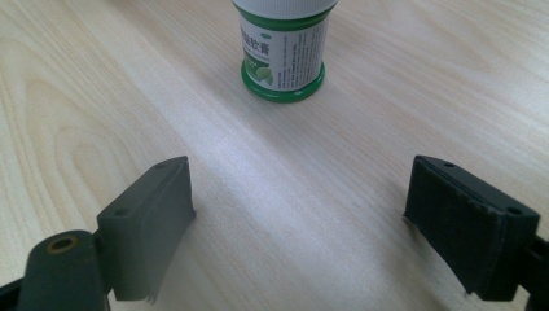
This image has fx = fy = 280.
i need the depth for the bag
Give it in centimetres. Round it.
I can't see the bag here.
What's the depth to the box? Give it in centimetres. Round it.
I don't see the box anywhere in the frame.
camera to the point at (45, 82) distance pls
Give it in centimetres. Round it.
13 centimetres
